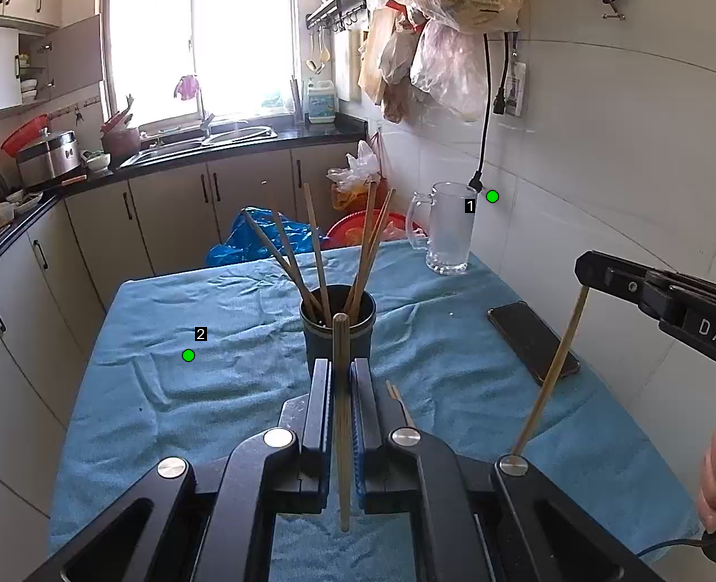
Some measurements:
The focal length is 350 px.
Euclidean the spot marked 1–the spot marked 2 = 718 millimetres.
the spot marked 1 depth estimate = 761 millimetres.
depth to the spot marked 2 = 434 millimetres.
